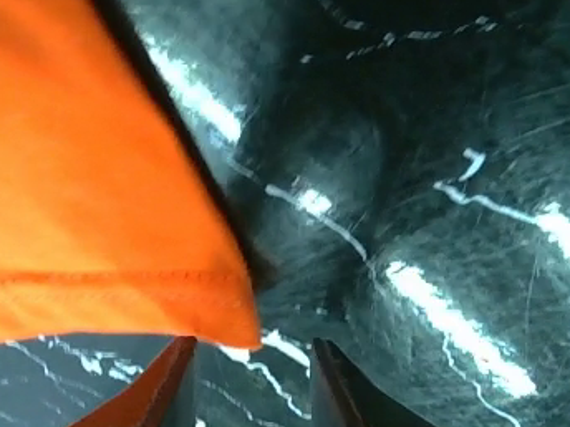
Distance of the spot at pixel [262, 115] from the lens in inches? Reply in plain English.
About 4.5 inches from the camera.
Which has the larger depth value, the spot at pixel [75, 143] or the spot at pixel [315, 275]? Reply in plain English.
That would be the spot at pixel [315, 275].
how far is the spot at pixel [58, 124] from the spot at pixel [315, 275] in real life
Answer in inches. Reply in plain English.
The distance is about 2.4 inches.
The spot at pixel [58, 124] — depth in inches? Reply in plain English.
The camera is 4.6 inches from the spot at pixel [58, 124].
Depth estimate for the spot at pixel [212, 75], please. Answer in inches. Reply in plain English.
The spot at pixel [212, 75] sits about 4.3 inches away.
What's the depth of the spot at pixel [212, 116] in this frame in inches? Reply in plain English.
Maybe 4.6 inches.
Guess how far the spot at pixel [347, 98] is from the lens. Answer in inches. Reply in plain English.
It's 4.3 inches away.
